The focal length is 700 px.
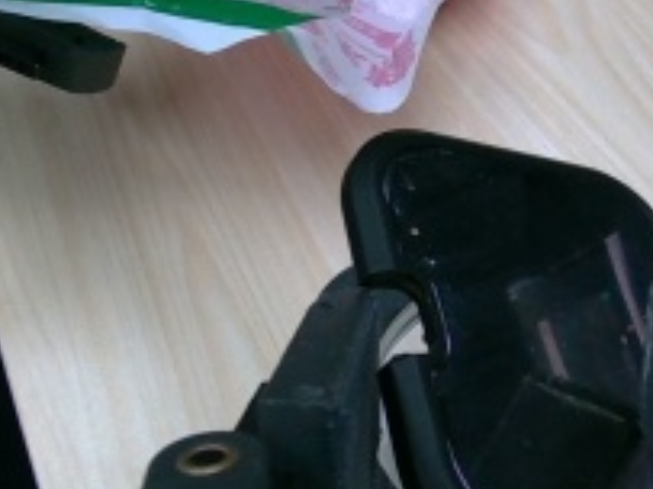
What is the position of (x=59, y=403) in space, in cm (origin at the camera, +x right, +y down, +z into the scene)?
(-8.2, 5.1, 23.5)

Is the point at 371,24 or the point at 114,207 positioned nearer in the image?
the point at 371,24

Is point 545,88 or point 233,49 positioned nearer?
point 545,88

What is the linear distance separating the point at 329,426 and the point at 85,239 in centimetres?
21.4

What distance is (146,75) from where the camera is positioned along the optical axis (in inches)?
12.11

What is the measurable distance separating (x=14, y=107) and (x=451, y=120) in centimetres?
17.3

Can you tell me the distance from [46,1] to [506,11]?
0.622 ft

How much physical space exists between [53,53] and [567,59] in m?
0.192

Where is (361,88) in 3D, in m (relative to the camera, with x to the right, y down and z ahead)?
(0.012, -0.049, 0.227)

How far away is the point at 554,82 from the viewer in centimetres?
28.2

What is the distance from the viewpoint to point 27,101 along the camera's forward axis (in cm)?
30.6

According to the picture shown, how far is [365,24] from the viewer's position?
0.225 metres

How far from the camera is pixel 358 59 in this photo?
22.5cm

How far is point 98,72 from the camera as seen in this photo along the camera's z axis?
0.221 metres

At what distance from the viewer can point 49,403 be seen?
0.235 metres

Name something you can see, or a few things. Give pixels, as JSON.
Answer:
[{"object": "lid", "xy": [513, 281]}]

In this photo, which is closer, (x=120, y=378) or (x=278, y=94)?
(x=120, y=378)

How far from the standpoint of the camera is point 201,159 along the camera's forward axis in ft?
0.920
